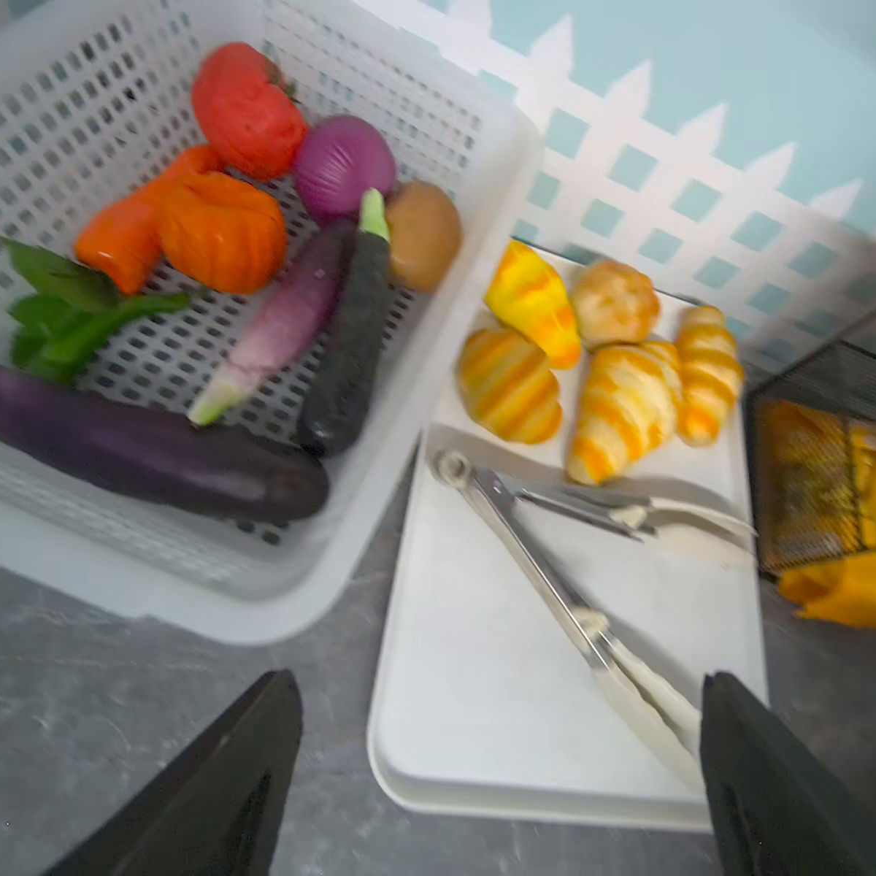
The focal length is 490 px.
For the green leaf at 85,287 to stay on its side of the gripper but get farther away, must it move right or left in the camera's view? Left
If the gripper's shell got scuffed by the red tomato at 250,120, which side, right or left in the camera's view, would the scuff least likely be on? Right
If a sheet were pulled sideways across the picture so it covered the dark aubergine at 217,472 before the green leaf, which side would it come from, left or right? Right
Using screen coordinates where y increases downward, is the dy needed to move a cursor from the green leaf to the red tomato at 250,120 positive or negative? Negative
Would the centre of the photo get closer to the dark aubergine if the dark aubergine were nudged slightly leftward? No
